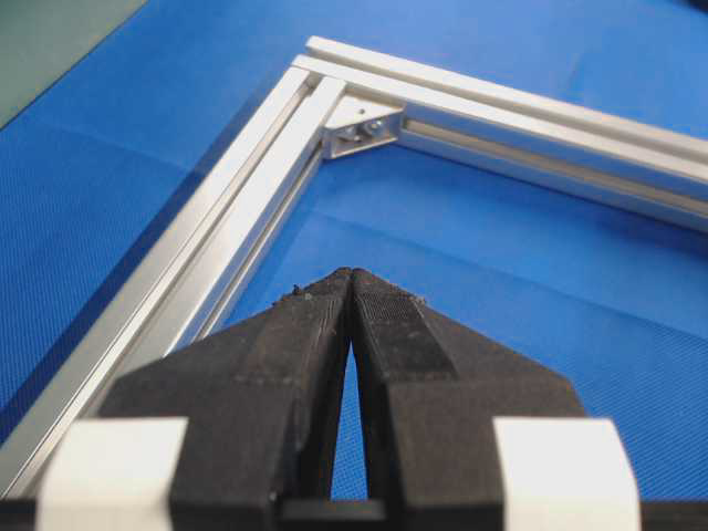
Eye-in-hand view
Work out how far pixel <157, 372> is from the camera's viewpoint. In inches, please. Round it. 3 in
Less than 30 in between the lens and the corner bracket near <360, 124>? yep
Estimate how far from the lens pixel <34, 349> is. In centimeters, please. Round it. 26 cm
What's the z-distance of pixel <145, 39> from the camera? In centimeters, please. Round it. 40 cm
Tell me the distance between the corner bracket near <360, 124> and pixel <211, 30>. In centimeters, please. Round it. 13 cm
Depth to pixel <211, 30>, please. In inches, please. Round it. 16 in
